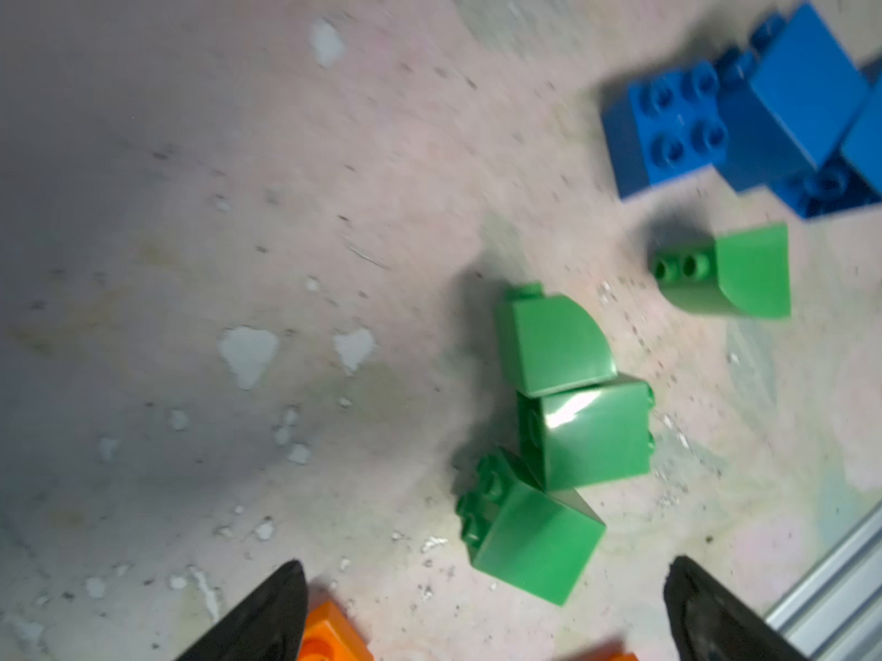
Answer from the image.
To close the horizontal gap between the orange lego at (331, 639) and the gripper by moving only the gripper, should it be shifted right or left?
Left.
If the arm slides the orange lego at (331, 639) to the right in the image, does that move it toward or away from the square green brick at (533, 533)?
Toward.
